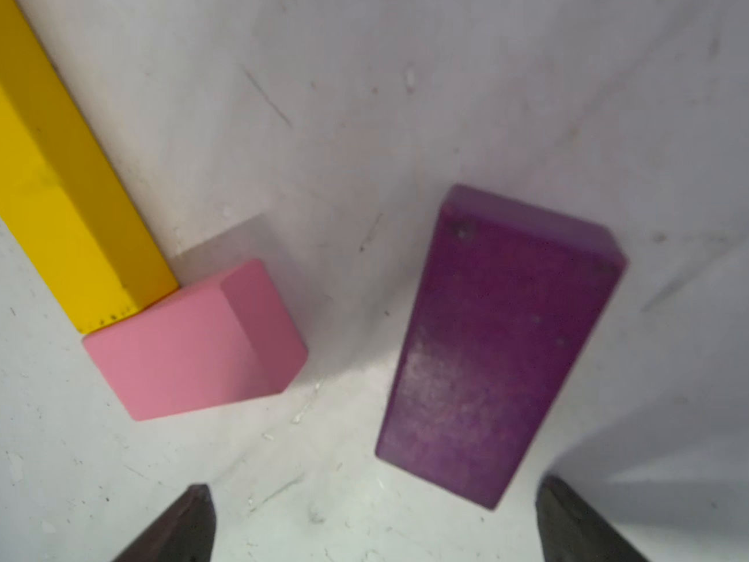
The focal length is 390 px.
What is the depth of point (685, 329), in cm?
7.1
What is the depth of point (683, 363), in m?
0.07
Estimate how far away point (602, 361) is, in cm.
7.8
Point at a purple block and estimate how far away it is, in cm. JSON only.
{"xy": [496, 344], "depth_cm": 6.9}
